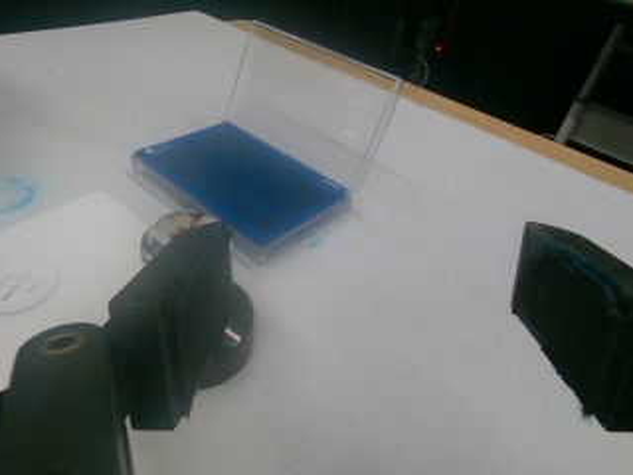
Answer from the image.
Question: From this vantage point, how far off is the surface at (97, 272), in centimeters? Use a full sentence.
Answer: Seen from the camera, the surface at (97, 272) lies at a depth of 24.3 cm.

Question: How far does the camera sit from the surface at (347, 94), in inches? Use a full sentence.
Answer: The distance from the camera to the surface at (347, 94) is 11.9 in.

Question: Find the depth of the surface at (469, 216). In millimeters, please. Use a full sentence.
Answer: The surface at (469, 216) has a depth from the camera of 324 mm.

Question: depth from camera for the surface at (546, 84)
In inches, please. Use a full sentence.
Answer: The surface at (546, 84) has a depth from the camera of 63.3 in.

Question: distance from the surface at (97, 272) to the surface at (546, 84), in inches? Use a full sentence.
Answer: The estimated distance from the surface at (546, 84) to the surface at (97, 272) is 71.1 in.

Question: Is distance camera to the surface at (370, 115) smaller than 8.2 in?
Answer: No

